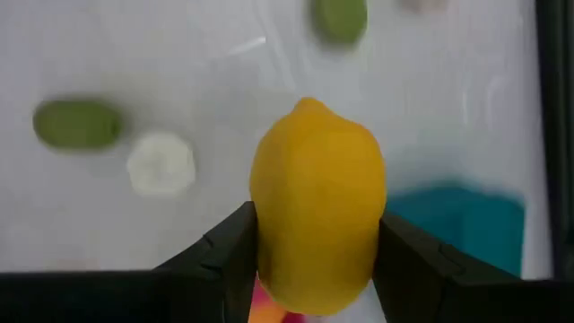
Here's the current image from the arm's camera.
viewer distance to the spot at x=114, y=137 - 22.4 centimetres
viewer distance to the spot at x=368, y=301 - 34.9 centimetres
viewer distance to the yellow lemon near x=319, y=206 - 8.2 centimetres
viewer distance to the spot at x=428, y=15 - 26.6 centimetres
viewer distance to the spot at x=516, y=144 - 31.8 centimetres
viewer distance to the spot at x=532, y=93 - 30.4 centimetres
